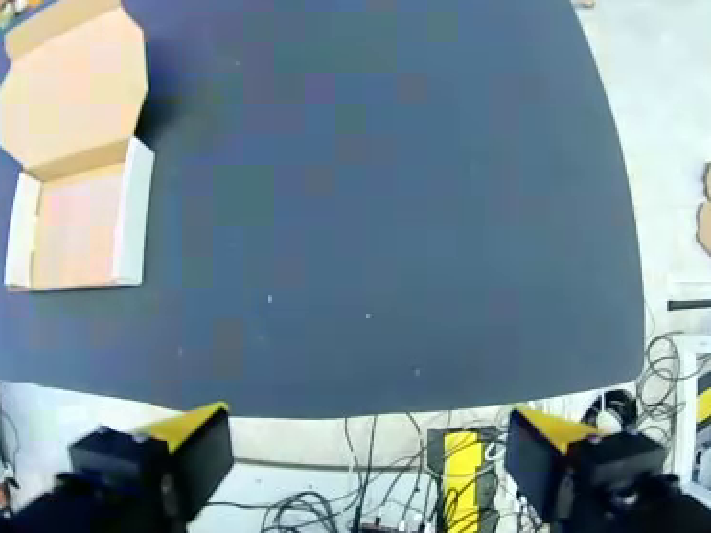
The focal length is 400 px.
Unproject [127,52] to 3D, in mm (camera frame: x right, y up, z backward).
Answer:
(-221, 204, -301)

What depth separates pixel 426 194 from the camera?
1.128 feet

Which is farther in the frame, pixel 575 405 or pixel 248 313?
pixel 575 405

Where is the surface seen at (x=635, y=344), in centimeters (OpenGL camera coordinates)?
(26.1, -7.4, -30.5)

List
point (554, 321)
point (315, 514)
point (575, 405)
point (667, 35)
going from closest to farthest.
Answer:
1. point (554, 321)
2. point (315, 514)
3. point (575, 405)
4. point (667, 35)

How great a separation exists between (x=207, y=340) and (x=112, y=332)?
11.8 centimetres

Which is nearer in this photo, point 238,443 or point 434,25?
point 434,25

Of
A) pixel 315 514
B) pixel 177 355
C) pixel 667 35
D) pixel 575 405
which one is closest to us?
pixel 177 355

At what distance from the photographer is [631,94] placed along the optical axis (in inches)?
43.88

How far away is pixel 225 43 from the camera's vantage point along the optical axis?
15.58 inches

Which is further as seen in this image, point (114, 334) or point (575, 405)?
point (575, 405)

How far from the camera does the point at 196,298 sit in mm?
352

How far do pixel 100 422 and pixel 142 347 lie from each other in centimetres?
115.2

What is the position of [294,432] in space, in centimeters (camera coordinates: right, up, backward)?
(-16.5, -44.4, -100.5)

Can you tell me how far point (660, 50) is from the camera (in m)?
1.123

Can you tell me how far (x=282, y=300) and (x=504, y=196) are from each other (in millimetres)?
216

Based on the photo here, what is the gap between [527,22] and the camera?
0.362 metres

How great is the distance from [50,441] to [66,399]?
239mm

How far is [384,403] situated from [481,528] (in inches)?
37.20

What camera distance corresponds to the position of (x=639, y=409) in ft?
3.141

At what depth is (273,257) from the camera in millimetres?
349

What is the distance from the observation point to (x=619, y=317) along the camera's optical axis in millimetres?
310

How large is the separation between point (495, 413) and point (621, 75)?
4.171ft
